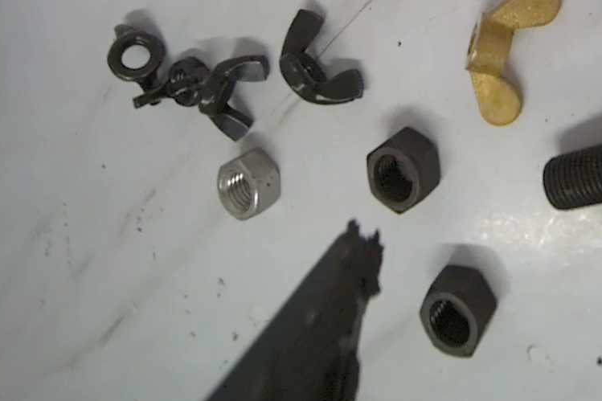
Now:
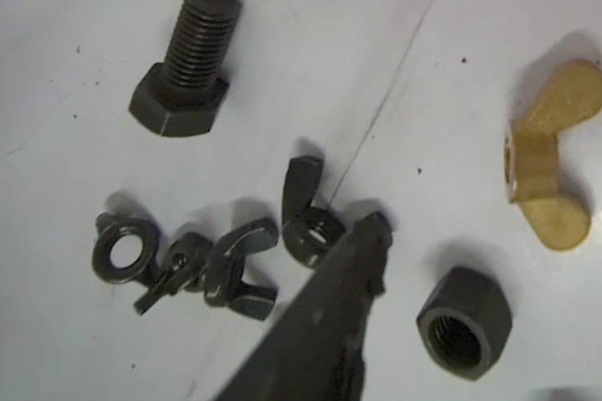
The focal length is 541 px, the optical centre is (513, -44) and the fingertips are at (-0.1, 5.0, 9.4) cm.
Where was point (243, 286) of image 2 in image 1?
[228, 107]
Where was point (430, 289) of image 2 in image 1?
[382, 140]
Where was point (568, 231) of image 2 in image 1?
[503, 109]
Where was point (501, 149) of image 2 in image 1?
[469, 36]
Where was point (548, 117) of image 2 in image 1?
[511, 14]
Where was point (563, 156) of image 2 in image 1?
[513, 54]
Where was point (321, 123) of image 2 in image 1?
out of view
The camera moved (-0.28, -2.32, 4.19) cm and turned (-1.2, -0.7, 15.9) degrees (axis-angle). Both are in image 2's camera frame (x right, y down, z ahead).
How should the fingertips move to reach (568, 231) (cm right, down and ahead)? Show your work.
Same point in image 1: (503, 109)
Lens distortion: small
Without the rotation = (503, 109) rotated by (1.2, 0.7, -15.9) degrees = (550, 93)
Shift in y = 93 - 231 = -138 px
Pixels from centre = 93 - (-44) = 137 px
Depth = (focal length * move down - pixels from centre * move ahead) / shift = (541 * (-2.32) - 137 * 4.19) / (-138) = (-1255.12 - 574.03) / (-138) = -1829.15 / (-138) = 13.3 cm
Right of the camera: about 1.4 cm
Down from the camera: about 6.3 cm
From the fingertips = (right, down, depth) - fingertips = (1.4, 6.3, 13.3) - (-0.1, 5.0, 9.4) = (1.5, 1.3, 3.9) cm
Would the fingertips close on that exact spot? no
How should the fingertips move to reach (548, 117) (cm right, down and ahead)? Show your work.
Same point in image 1: (511, 14)
Lens distortion: small
Without the rotation = (511, 14) rotated by (1.2, 0.7, -15.9) degrees = (532, 0)
Shift in y = 0 - 117 = -117 px
Pixels from centre = 0 - (-44) = 44 px
Depth = (focal length * move down - pixels from centre * move ahead) / shift = (541 * (-2.32) - 44 * 4.19) / (-117) = (-1255.12 - 184.36) / (-117) = -1439.48 / (-117) = 12.3 cm
Right of the camera: about 0.8 cm
Down from the camera: about 3.4 cm
From the fingertips = (right, down, depth) - fingertips = (0.8, 3.4, 12.3) - (-0.1, 5.0, 9.4) = (0.9, -1.6, 2.9) cm
Would the fingertips close on that exact spot? no
